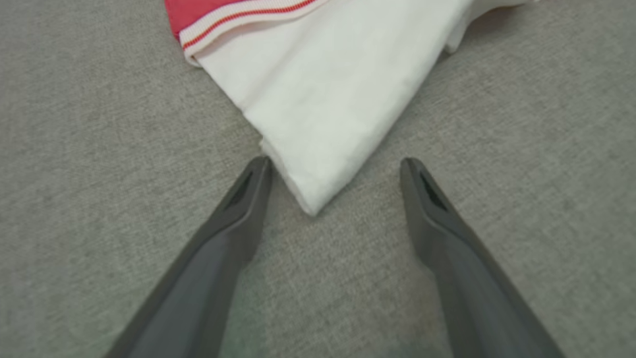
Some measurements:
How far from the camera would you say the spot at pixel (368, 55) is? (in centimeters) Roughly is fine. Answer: The depth is 10 cm.
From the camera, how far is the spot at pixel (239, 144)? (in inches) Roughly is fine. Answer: 4 in from the camera.
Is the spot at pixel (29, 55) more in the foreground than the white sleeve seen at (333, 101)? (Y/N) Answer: N
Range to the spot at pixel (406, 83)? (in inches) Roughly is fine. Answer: Around 4 in.
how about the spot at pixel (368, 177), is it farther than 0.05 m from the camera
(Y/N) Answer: Y
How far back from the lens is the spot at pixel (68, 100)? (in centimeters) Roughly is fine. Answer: I'd say 13 cm.
